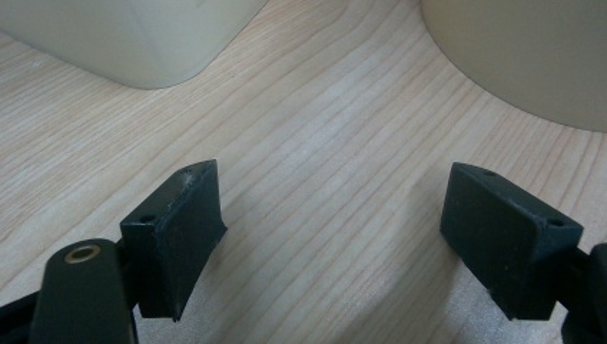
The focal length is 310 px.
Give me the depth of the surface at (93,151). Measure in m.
From the viewpoint of this photo, the surface at (93,151) is 0.118 m away.
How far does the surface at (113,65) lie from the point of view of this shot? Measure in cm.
In camera coordinates, the surface at (113,65) has a depth of 12.0 cm.
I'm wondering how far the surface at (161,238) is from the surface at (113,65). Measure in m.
The real-world distance between the surface at (113,65) and the surface at (161,238) is approximately 0.093 m.
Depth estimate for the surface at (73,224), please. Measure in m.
The surface at (73,224) is at a depth of 0.106 m.
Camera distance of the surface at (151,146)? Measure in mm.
The surface at (151,146) sits 119 mm from the camera.
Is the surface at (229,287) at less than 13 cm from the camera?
yes
